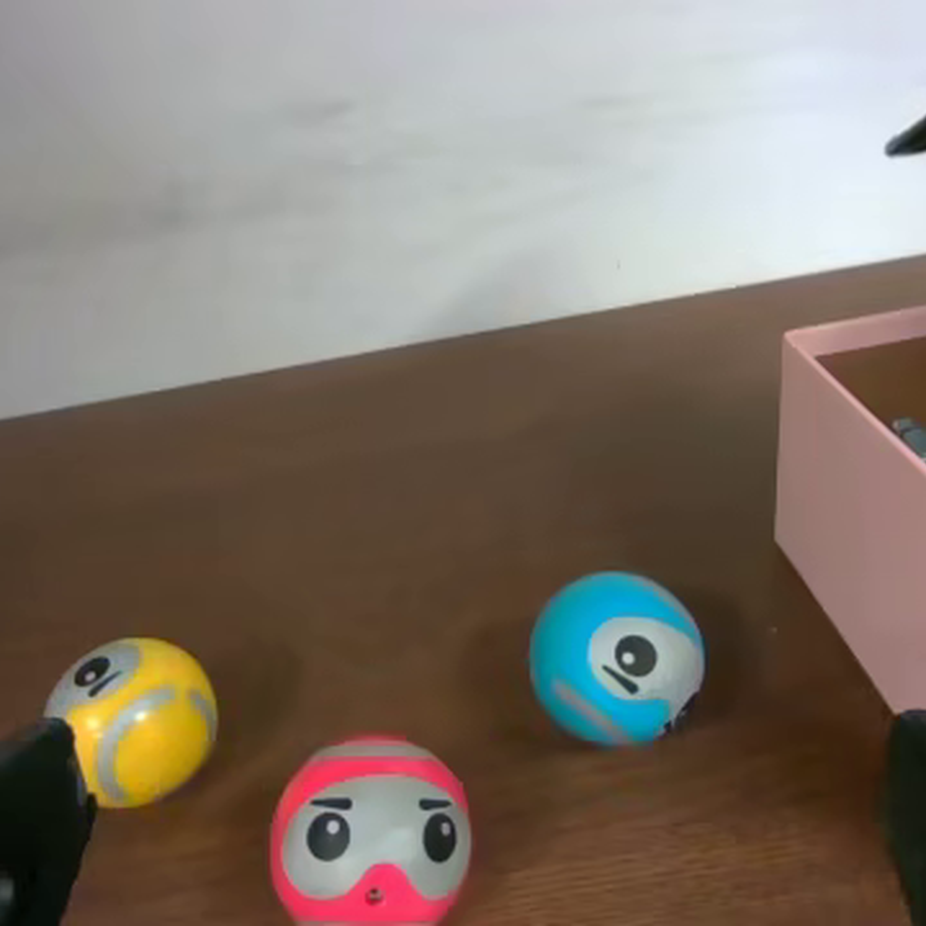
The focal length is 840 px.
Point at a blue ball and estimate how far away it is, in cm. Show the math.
Pixel: (618, 652)
Endpoints: (553, 598), (675, 720)
Size in the image = sqrt((675 - 553)^2 + (720 - 598)^2) = 173 px
True size ≈ 5.5 cm
Depth = focal length * true size / size in the image = 840 * 5.5 / 173 = 26.7 cm
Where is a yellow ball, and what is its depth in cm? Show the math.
Pixel: (132, 698)
Endpoints: (98, 650), (179, 784)
Size in the image = sqrt((179 - 98)^2 + (784 - 650)^2) = 157 px
True size ≈ 5.4 cm
Depth = focal length * true size / size in the image = 840 * 5.4 / 157 = 28.9 cm
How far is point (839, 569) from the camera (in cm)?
31.3
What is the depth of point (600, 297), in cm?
61.0
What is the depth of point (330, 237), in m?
0.572
